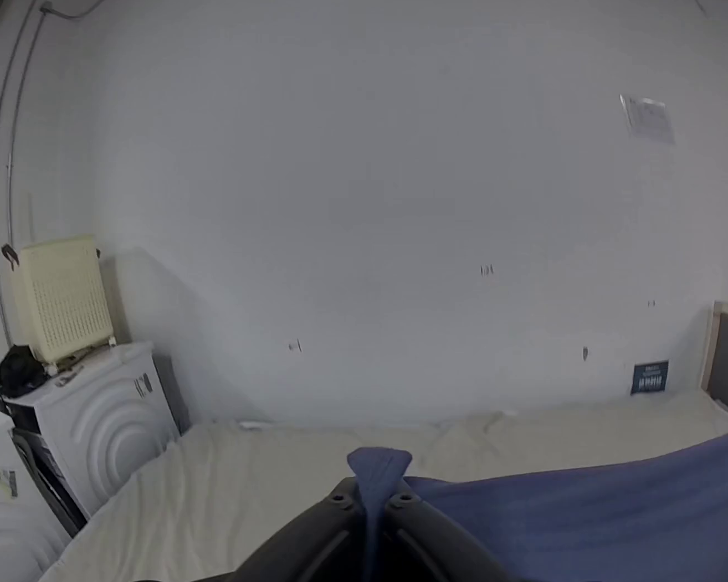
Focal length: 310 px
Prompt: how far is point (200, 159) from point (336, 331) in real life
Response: 0.82 metres

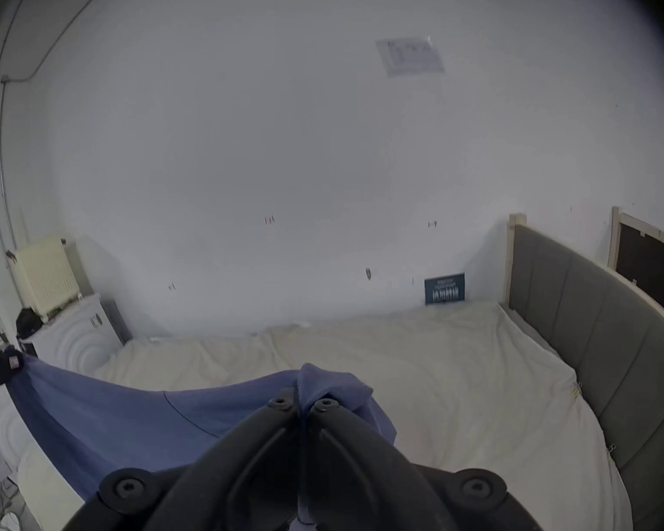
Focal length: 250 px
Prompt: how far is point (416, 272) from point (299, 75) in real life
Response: 0.88 metres

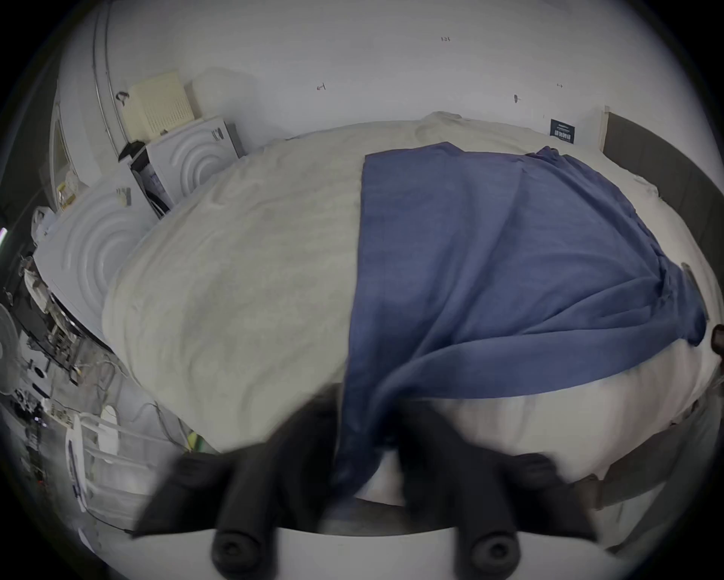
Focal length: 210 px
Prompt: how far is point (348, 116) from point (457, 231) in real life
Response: 1.09 metres

